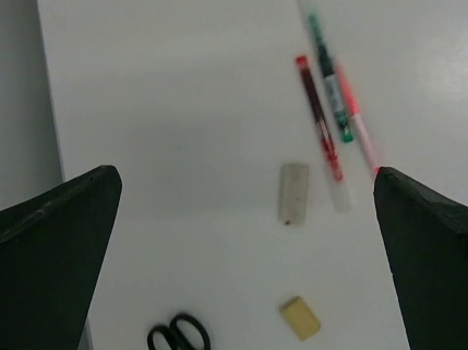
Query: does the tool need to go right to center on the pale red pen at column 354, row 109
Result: Yes.
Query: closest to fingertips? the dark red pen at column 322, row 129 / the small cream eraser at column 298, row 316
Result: The dark red pen.
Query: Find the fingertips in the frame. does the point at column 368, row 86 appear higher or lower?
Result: Higher.
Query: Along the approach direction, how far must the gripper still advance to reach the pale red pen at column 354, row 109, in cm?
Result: 16 cm.
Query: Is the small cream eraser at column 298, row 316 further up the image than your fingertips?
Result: No.
